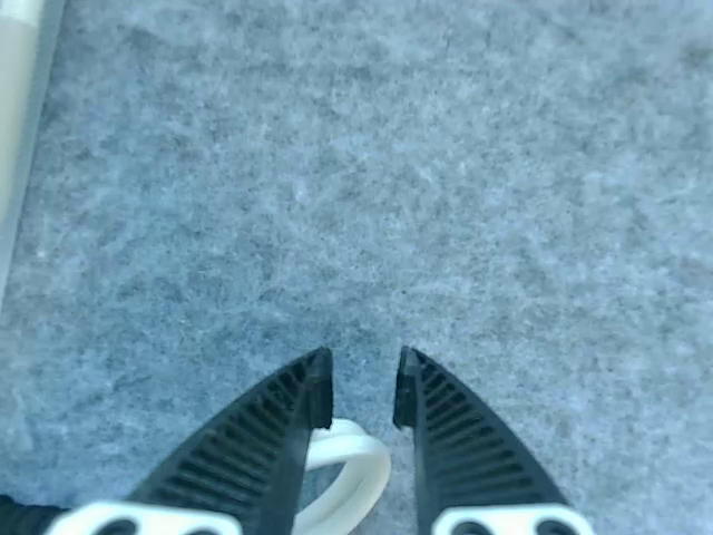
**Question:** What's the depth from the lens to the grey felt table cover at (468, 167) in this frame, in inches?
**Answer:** Approximately 5.5 inches

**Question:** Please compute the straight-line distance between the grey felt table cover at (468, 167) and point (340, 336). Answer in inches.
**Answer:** Approximately 2.3 inches

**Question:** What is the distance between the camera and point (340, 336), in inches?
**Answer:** Approximately 5.3 inches

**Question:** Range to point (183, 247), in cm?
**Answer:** Approximately 14.0 centimeters

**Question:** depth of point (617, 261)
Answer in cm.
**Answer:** Approximately 13.3 centimeters

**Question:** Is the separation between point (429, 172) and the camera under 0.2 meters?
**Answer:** Yes

